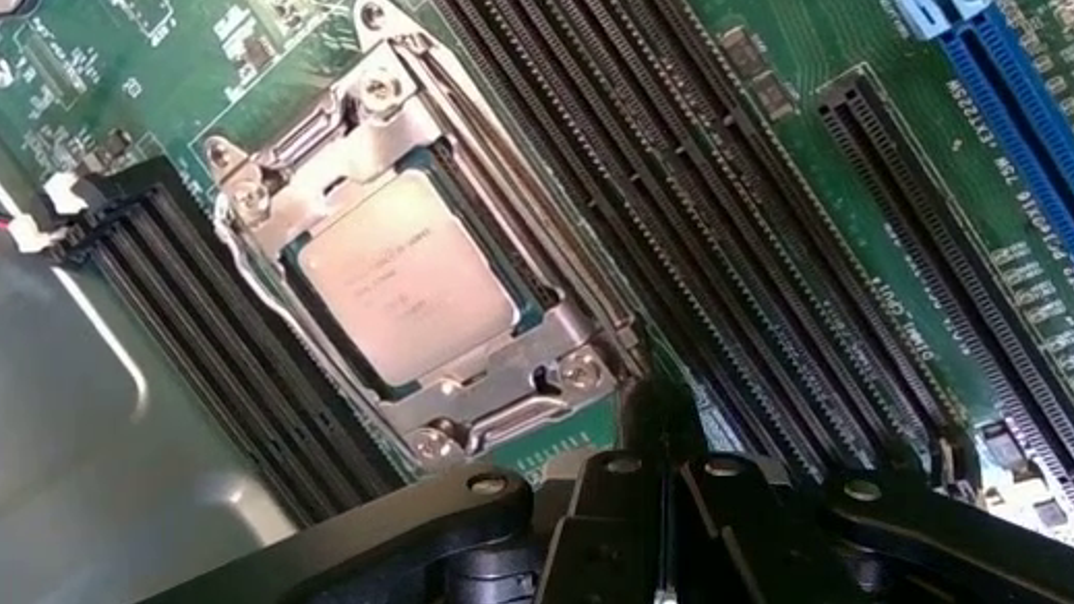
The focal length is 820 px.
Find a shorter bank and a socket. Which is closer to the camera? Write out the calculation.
Shorter bank: at (220, 323), depth: about 20.1 cm
Socket: at (414, 272), depth: about 16.9 cm
Depths: 16.9 < 20.1
Answer: socket
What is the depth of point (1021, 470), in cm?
14.5
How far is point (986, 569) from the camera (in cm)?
8.3
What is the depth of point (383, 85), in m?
0.160
